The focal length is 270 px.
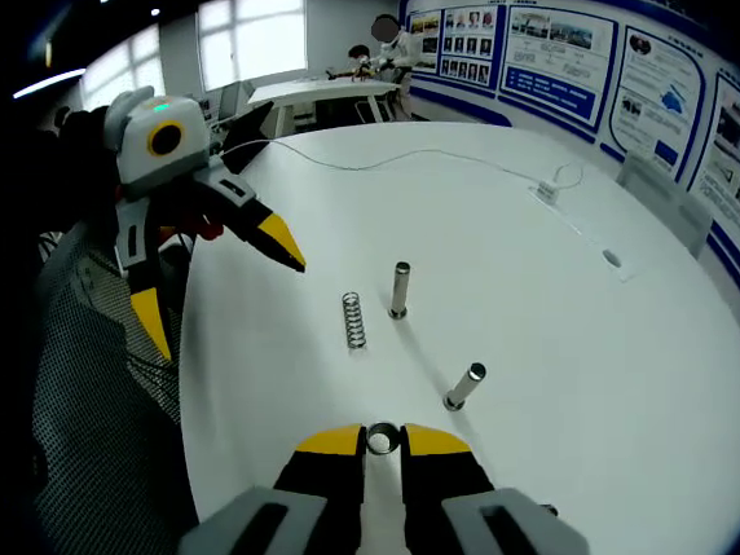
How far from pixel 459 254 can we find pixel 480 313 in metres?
0.09

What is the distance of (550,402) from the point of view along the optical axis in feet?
0.59

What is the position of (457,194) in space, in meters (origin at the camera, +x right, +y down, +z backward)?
(0.139, -0.136, -0.412)

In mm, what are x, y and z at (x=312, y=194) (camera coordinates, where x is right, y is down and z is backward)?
(-91, -131, -411)

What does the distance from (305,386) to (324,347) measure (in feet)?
0.13

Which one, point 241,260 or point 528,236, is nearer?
point 241,260

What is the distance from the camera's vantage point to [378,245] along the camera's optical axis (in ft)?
1.05

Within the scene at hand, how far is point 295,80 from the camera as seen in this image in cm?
283.9

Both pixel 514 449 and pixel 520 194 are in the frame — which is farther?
pixel 520 194

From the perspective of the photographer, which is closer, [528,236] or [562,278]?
[562,278]

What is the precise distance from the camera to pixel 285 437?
0.562 ft

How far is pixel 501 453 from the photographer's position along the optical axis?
0.512ft

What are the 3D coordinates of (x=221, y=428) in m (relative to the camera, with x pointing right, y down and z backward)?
(-0.122, 0.119, -0.171)

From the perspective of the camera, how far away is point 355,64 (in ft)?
9.59

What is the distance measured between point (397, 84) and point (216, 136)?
68.24 inches

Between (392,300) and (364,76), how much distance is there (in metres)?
3.01

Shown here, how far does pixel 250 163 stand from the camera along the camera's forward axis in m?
0.54

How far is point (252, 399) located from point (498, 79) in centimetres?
307.7

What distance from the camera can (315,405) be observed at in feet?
0.62

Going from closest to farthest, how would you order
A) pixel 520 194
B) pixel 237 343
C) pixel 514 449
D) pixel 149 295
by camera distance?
pixel 149 295
pixel 514 449
pixel 237 343
pixel 520 194

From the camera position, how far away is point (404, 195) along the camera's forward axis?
404mm

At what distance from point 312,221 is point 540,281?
29.9 centimetres

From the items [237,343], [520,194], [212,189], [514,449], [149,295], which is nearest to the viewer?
[149,295]
